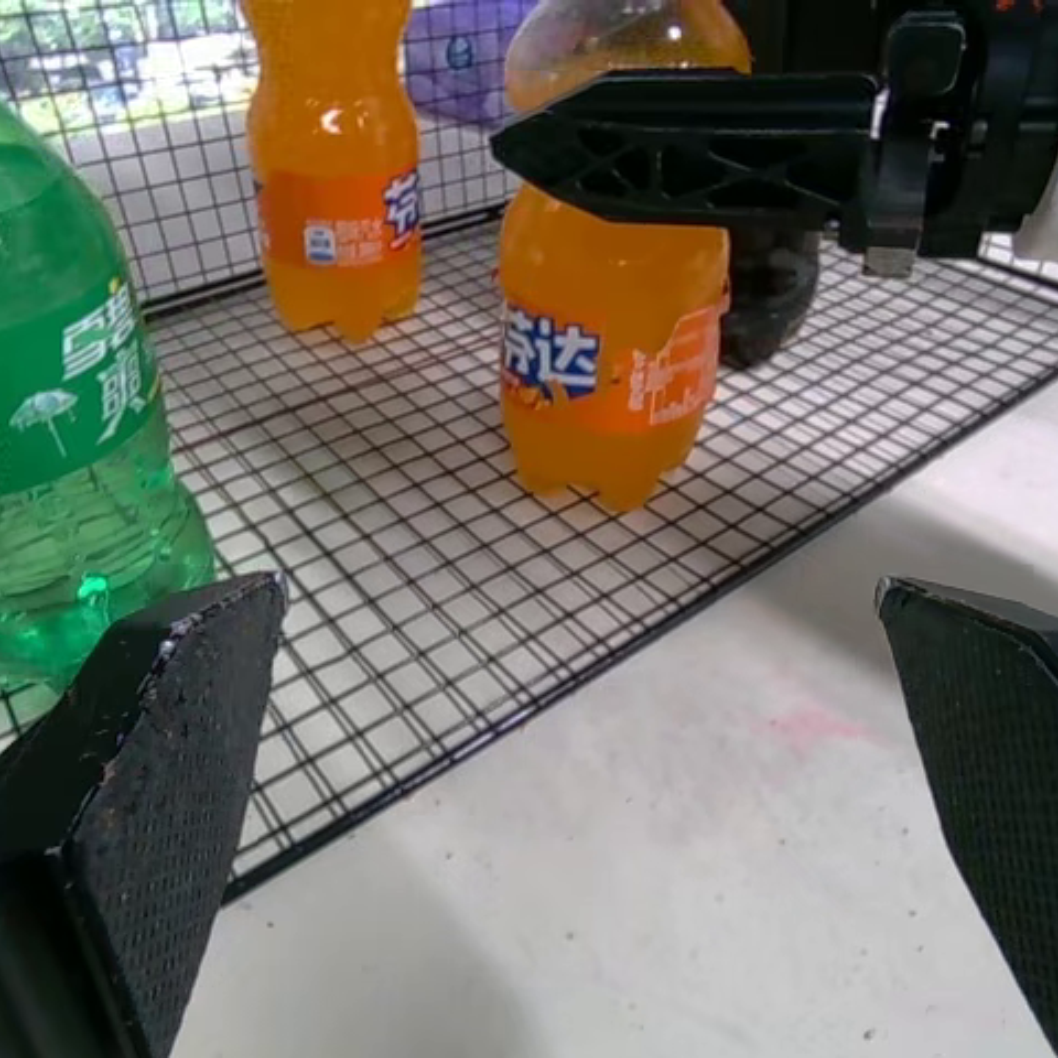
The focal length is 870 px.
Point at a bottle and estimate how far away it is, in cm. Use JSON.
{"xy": [336, 148], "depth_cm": 29.8}
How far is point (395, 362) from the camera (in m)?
0.34
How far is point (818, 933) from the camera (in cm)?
16.5
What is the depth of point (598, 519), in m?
0.26
